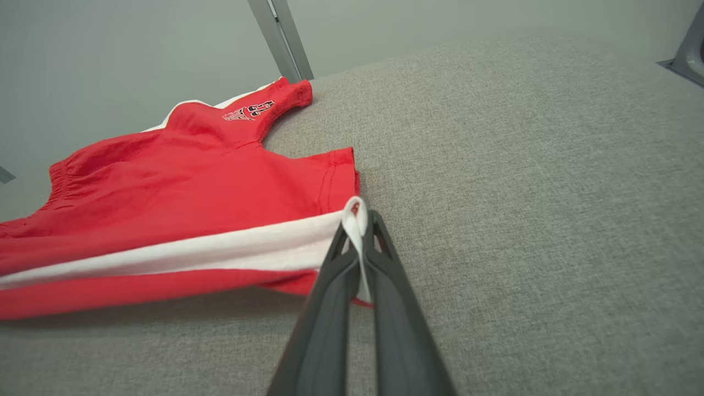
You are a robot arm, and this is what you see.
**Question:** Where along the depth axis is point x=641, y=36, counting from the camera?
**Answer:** Approximately 0.598 meters.

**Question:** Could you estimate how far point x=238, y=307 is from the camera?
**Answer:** Close to 0.148 meters.

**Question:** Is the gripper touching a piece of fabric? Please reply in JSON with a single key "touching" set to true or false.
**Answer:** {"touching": true}

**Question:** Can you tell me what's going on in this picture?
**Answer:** A dark gripper is pinching the edge of a red and white garment that lies on a flat, fabric-like surface.

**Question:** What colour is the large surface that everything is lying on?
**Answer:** The surface is grey.

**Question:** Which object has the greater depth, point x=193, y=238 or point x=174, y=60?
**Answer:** That's point x=174, y=60.

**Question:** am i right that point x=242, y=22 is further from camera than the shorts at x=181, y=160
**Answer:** yep

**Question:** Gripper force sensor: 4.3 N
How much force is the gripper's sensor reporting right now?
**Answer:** 4.3 N

